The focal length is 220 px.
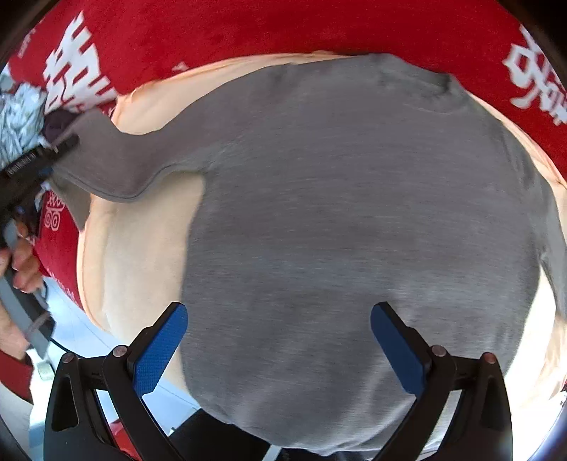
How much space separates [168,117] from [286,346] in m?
0.353

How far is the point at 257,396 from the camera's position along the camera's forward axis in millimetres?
166

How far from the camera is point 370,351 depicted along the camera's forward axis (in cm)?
15.2

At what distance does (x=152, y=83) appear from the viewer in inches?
12.04

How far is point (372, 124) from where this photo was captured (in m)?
0.191

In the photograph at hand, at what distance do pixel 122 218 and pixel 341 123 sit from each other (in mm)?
306

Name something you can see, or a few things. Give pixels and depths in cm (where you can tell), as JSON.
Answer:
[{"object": "sleeve", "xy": [117, 166]}, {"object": "peach cloth", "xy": [134, 255], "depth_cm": 23.0}, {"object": "small grey T-shirt", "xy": [354, 195], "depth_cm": 18.0}]

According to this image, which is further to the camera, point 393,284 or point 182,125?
point 182,125

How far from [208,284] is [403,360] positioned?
0.173m

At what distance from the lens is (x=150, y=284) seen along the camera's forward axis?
0.707 feet

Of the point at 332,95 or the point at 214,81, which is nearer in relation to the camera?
the point at 332,95

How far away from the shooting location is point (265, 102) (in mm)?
224

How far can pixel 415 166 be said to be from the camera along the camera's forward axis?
17.3 centimetres

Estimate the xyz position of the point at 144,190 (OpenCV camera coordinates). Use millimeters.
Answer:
(-174, -67, 237)

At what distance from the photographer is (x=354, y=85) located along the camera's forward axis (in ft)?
0.675

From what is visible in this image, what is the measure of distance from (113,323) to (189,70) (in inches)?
17.53

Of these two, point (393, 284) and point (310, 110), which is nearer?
point (393, 284)

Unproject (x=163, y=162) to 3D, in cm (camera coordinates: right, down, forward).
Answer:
(-14.7, -10.1, 23.5)
